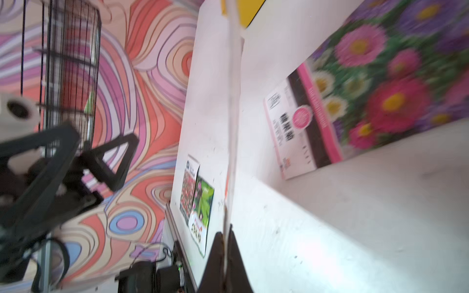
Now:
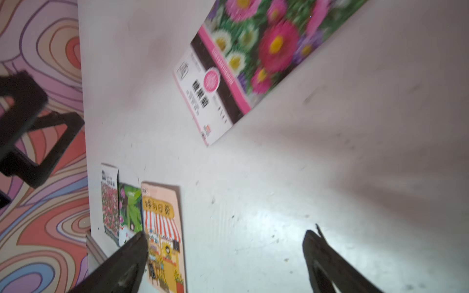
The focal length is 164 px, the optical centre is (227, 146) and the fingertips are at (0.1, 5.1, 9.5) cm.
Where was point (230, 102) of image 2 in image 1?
[318, 145]
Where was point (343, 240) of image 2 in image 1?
out of view
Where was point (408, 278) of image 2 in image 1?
out of view
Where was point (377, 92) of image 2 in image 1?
out of view
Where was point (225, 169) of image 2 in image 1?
[298, 207]
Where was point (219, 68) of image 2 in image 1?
[313, 108]
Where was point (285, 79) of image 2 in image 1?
[397, 142]
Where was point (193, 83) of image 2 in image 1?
[281, 115]
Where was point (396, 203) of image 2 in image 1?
out of view
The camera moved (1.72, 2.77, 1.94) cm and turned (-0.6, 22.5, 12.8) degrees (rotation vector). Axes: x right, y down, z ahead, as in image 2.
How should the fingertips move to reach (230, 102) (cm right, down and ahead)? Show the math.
In image 1: (318, 145)
Lens distortion: small, but non-square pixels can throw off triangulation
Depth ≈ 17.6 cm
Right of the camera ≈ 0.3 cm
Down from the camera ≈ -4.4 cm
Offset = (right, down, depth) - fingertips = (0.3, -4.4, 17.6) - (0.1, 5.1, 9.5) = (0.2, -9.5, 8.1) cm
Between the fingers? no
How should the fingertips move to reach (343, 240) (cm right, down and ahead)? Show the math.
In image 1: out of view, so can't triangulate
Depth ≈ 12.2 cm
Right of the camera ≈ 8.7 cm
Down from the camera ≈ 6.6 cm
Offset = (right, down, depth) - fingertips = (8.7, 6.6, 12.2) - (0.1, 5.1, 9.5) = (8.6, 1.5, 2.7) cm
Between the fingers? no
